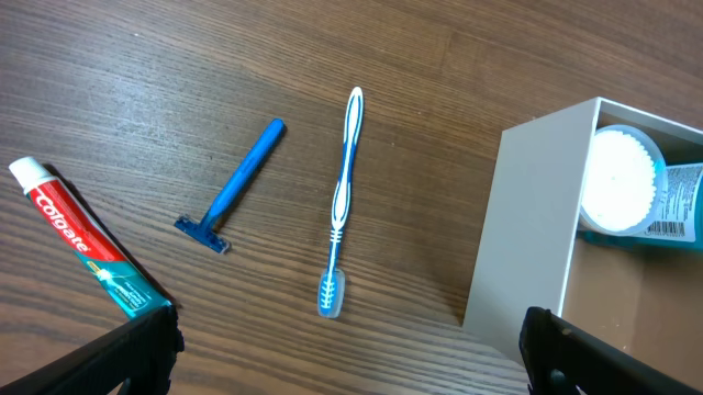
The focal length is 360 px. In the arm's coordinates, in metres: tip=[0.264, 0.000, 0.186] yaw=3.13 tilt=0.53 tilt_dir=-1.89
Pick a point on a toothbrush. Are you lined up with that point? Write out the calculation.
Toothbrush: pixel (331, 291)
Where the gripper would land: (306, 251)
Gap right in the image: about 0.018 m
Gap up in the image: about -0.028 m
Image right, in the arm's axes = (cos(yaw), sin(yaw)) = (cos(3.13), sin(3.13)) = (-1.000, 0.012)
Image up, in the arm's axes = (-sin(yaw), cos(yaw)) = (-0.012, -1.000)
Move = gap right * image right + gap up * image up = 0.018 * (-1.000, 0.012) + (-0.028) * (-0.012, -1.000) = (-0.018, 0.028) m
New position = tip + move = (0.264, 0.000) + (-0.018, 0.028) = (0.246, 0.028) m
Length of the move = sqrt((-0.018)^2 + 0.028^2) = 0.033 m
Lined up (within 0.02 m)? 0.033 >= 0.02, so no
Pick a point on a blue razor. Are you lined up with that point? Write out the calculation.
Blue razor: pixel (199, 230)
Where the gripper would land: (306, 251)
Gap right in the image: about -0.080 m
Gap up in the image: about 0.017 m
Image right, in the arm's axes = (cos(yaw), sin(yaw)) = (cos(3.13), sin(3.13)) = (-1.000, 0.012)
Image up, in the arm's axes = (-sin(yaw), cos(yaw)) = (-0.012, -1.000)
Move = gap right * image right + gap up * image up = -0.080 * (-1.000, 0.012) + 0.017 * (-0.012, -1.000) = (0.080, -0.018) m
New position = tip + move = (0.264, 0.000) + (0.080, -0.018) = (0.344, -0.018) m
Length of the move = sqrt(0.080^2 + (-0.018)^2) = 0.082 m
Lined up (within 0.02 m)? 0.082 >= 0.02, so no
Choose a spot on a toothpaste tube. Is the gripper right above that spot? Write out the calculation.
Toothpaste tube: pixel (125, 284)
Where the gripper would land: (306, 251)
Gap right in the image: about -0.129 m
Gap up in the image: about -0.021 m
Image right, in the arm's axes = (cos(yaw), sin(yaw)) = (cos(3.13), sin(3.13)) = (-1.000, 0.012)
Image up, in the arm's axes = (-sin(yaw), cos(yaw)) = (-0.012, -1.000)
Move = gap right * image right + gap up * image up = -0.129 * (-1.000, 0.012) + (-0.021) * (-0.012, -1.000) = (0.129, 0.019) m
New position = tip + move = (0.264, 0.000) + (0.129, 0.019) = (0.393, 0.019) m
Length of the move = sqrt(0.129^2 + 0.019^2) = 0.130 m
Lined up (within 0.02 m)? 0.130 >= 0.02, so no
